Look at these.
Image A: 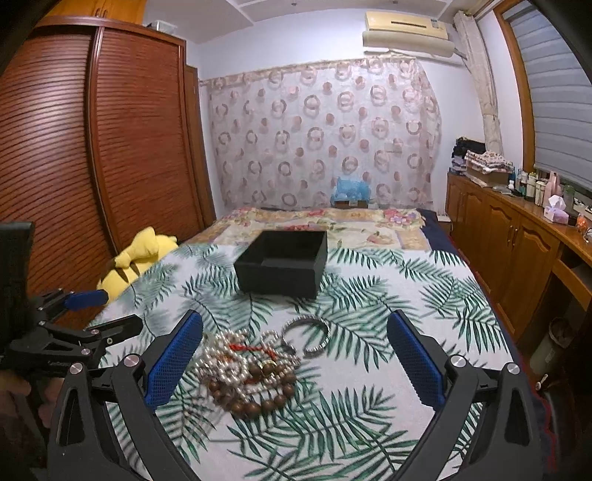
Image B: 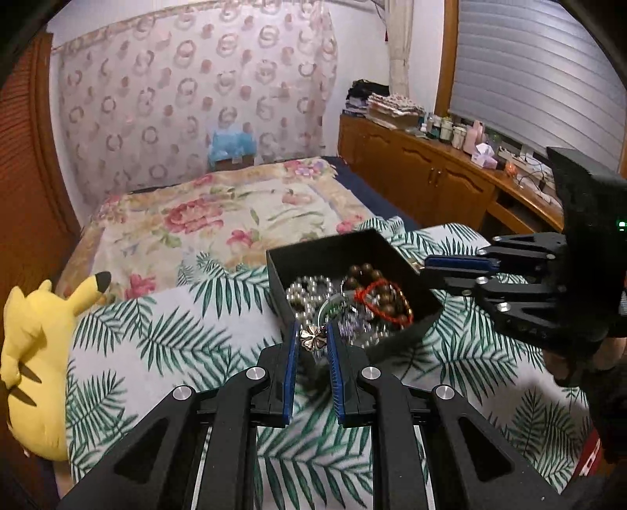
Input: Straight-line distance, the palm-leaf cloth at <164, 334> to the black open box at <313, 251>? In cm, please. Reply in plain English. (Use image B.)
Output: The distance from the palm-leaf cloth at <164, 334> to the black open box at <313, 251> is 18.5 cm.
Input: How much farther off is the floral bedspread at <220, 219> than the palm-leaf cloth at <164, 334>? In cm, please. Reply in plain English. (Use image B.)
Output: From the camera, the floral bedspread at <220, 219> is more distant than the palm-leaf cloth at <164, 334> by 67.5 cm.
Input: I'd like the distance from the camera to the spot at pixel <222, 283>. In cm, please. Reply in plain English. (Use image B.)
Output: In camera coordinates, the spot at pixel <222, 283> has a depth of 27.0 cm.
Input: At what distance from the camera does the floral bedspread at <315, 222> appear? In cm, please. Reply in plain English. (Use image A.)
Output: The floral bedspread at <315, 222> sits 141.5 cm from the camera.
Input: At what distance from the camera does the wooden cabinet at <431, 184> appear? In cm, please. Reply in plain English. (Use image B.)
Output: The distance from the camera to the wooden cabinet at <431, 184> is 129.7 cm.
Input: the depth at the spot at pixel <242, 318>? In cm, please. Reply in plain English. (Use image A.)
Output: The spot at pixel <242, 318> appears at a camera distance of 31.4 cm.
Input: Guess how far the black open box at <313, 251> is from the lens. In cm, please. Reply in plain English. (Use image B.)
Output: The range from the camera to the black open box at <313, 251> is 25.4 cm.
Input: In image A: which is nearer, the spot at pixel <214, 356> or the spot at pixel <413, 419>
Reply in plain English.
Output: Between the spot at pixel <214, 356> and the spot at pixel <413, 419>, the one more in the foreground is the spot at pixel <413, 419>.
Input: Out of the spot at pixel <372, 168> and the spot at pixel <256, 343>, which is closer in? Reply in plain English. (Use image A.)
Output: Between the spot at pixel <372, 168> and the spot at pixel <256, 343>, the one that comes first in depth is the spot at pixel <256, 343>.
